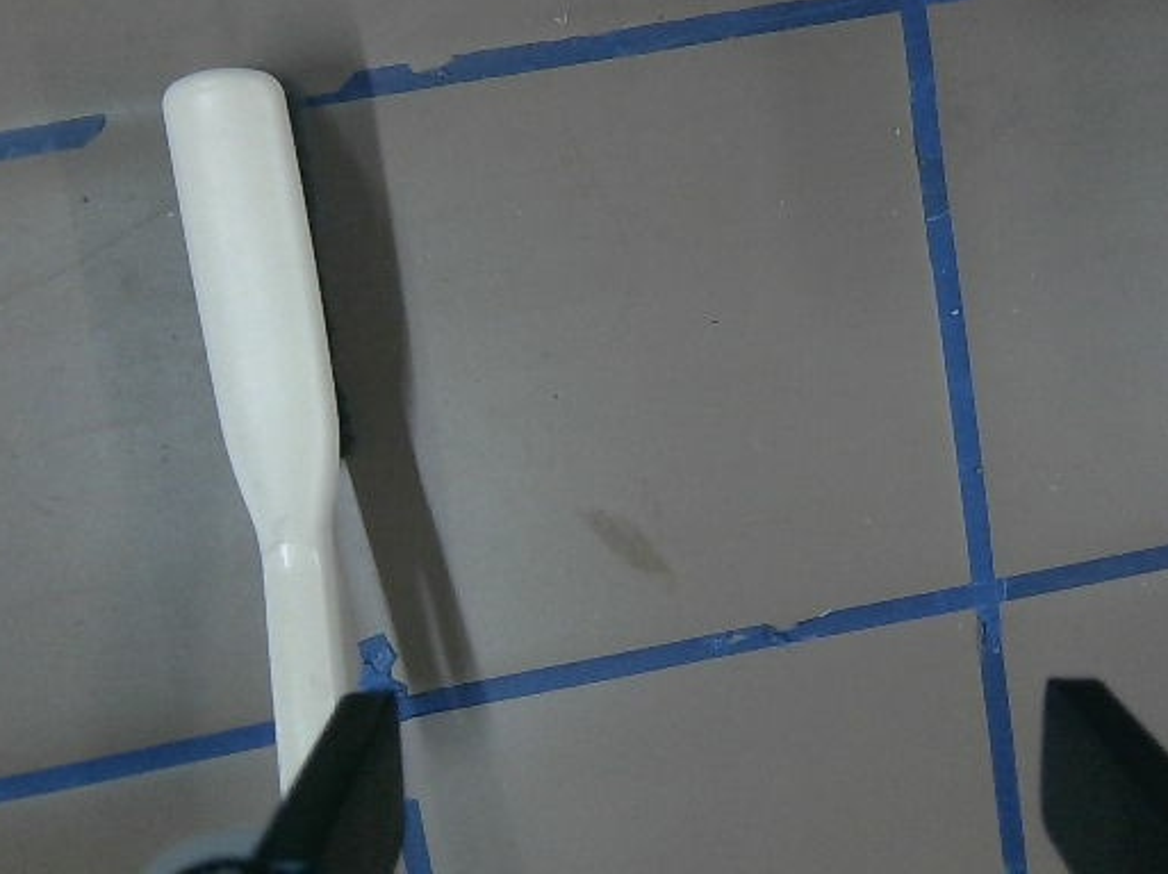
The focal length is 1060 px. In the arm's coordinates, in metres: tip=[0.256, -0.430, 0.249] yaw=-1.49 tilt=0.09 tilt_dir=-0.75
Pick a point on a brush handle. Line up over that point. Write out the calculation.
Brush handle: pixel (228, 128)
Spot straight below the gripper: (625, 442)
Error right in the picture ~ -0.129 m
Error up in the picture ~ 0.116 m
Picture right, in the arm's axes = (cos(yaw), sin(yaw)) = (cos(-1.49), sin(-1.49)) = (0.081, -0.997)
Picture up, in the arm's axes = (-sin(yaw), cos(yaw)) = (0.997, 0.081)
Move = error right * picture right + error up * picture up = -0.129 * (0.081, -0.997) + 0.116 * (0.997, 0.081) = (0.105, 0.138) m
New position = tip + move = (0.256, -0.430) + (0.105, 0.138) = (0.361, -0.292) m
Length of the move = sqrt(0.105**2 + 0.138**2) = 0.173 m
Lined up before moving (within 0.02 m)? 0.173 >= 0.02, so no
